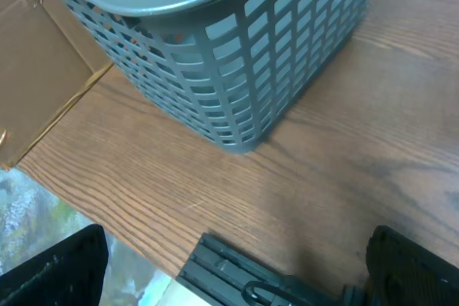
Distance from the jaw tips to the basket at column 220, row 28 along the approach axis? Report lengths in cm. Leave out the unit.
17.2
For alignment with the basket, how should the TCP move sideways and vertically in the tool frame? Report lengths in cm. Leave out the unit. Positive means right and up.
(-1.0, +3.7)
